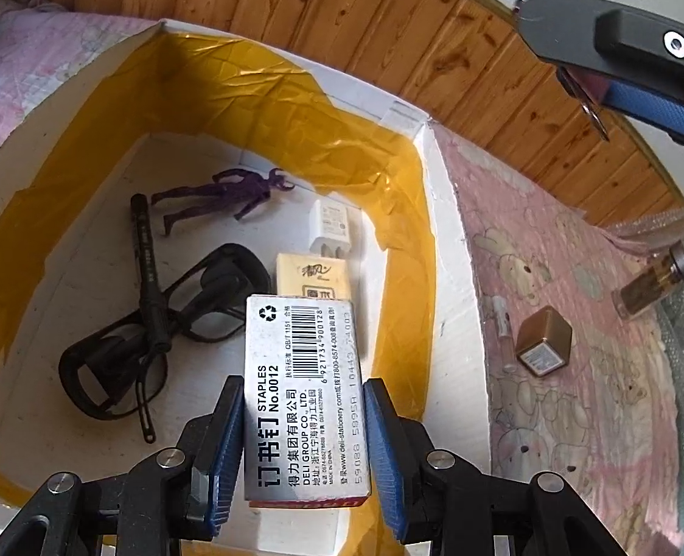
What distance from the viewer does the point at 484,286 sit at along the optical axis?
0.38 m

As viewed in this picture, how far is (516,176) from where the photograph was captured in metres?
0.59

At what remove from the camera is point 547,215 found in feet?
1.91

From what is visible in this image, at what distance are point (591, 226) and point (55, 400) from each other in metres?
0.92

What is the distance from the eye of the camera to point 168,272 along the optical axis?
0.24m

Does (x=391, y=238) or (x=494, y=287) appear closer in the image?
(x=391, y=238)

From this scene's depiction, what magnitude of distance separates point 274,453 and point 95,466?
13.8 cm

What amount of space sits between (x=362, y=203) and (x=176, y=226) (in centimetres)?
16.7

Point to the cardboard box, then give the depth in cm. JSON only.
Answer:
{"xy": [454, 265], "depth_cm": 19.3}

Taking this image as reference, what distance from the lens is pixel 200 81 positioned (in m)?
0.25

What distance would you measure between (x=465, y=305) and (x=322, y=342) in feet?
0.28

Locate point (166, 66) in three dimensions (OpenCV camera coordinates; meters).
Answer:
(-0.131, -0.167, 0.235)

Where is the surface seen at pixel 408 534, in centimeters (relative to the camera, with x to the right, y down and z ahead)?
(1.5, 5.3, 6.5)

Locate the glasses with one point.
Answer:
(150, 344)

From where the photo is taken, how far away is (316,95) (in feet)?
0.86

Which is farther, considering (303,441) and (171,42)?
(171,42)

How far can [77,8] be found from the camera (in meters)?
0.36

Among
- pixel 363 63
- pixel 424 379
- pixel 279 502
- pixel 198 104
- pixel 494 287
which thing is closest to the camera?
pixel 279 502

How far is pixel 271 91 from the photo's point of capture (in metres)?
0.26
